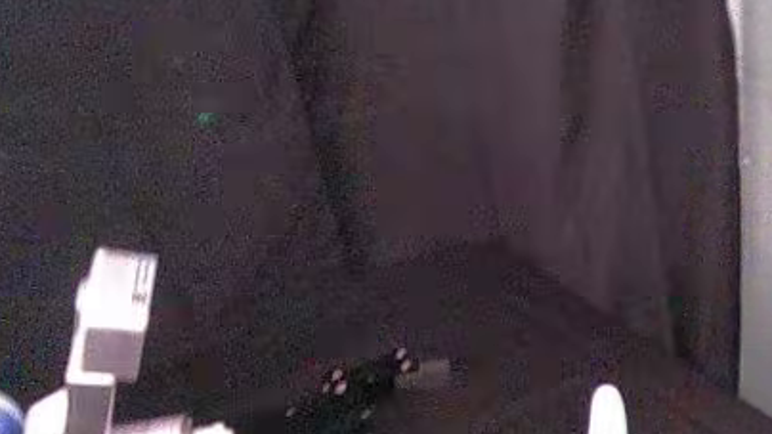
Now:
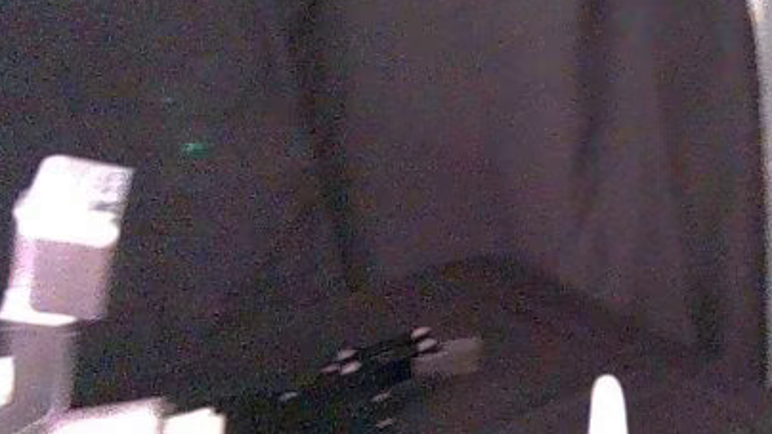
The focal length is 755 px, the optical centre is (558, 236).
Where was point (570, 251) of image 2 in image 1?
[555, 236]
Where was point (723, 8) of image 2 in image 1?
[702, 14]
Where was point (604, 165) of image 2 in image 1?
[588, 157]
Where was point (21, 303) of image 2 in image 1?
[77, 366]
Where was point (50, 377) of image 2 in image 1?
[98, 418]
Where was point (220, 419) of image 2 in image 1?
[233, 433]
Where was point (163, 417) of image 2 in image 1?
[188, 433]
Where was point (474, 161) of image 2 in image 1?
[465, 153]
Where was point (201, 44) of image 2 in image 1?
[209, 52]
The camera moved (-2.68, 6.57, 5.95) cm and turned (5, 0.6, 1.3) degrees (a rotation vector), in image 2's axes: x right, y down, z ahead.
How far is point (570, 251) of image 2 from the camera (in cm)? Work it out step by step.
Same point in image 1: (555, 236)
Lens distortion: small
Without the rotation = (555, 236) rotated by (-5, -0.6, -1.3) degrees = (548, 302)
Parallax in y = 302 - 251 = 51 px
Pixels from centre = 302 - 236 = 66 px
Depth = (focal length · move down - pixels from centre · move ahead) / parallax = (755 · 6.57 - 66 · 5.95) / 51 = (4960.35 - 392.7) / 51 = 4567.65 / 51 = 89.6 cm
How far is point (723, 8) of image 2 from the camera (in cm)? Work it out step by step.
Same point in image 1: (702, 14)
Lens distortion: small
Without the rotation = (702, 14) rotated by (-5, -0.6, -1.3) degrees = (687, 81)
Parallax in y = 81 - 8 = 73 px
Pixels from centre = 81 - 236 = -155 px
Depth = (focal length · move down - pixels from centre · move ahead) / parallax = (755 · 6.57 - (-155) · 5.95) / 73 = (4960.35 - (-922.25)) / 73 = 5882.6 / 73 = 80.6 cm
